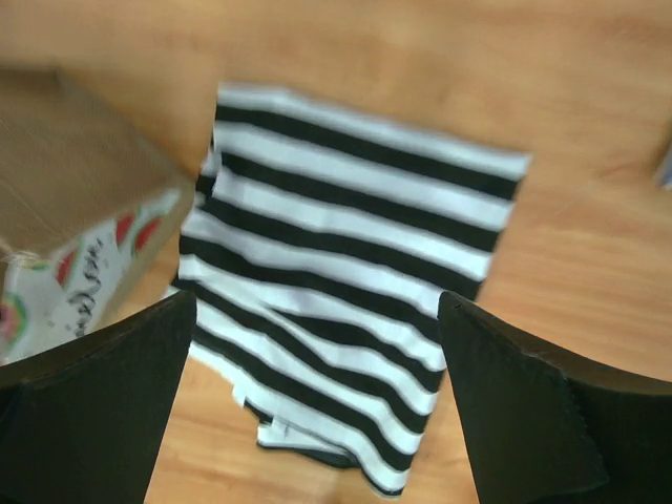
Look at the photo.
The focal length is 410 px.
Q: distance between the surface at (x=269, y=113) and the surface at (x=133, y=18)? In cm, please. approximately 12 centimetres
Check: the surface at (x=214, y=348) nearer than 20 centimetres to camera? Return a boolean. false
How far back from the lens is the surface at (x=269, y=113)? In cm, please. approximately 29 centimetres
